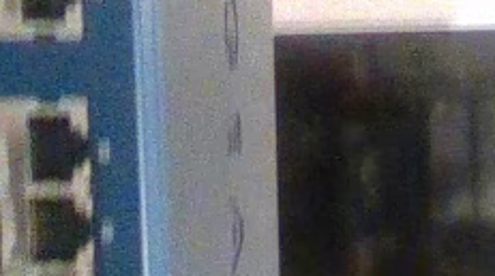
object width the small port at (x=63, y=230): 1.0 centimeters
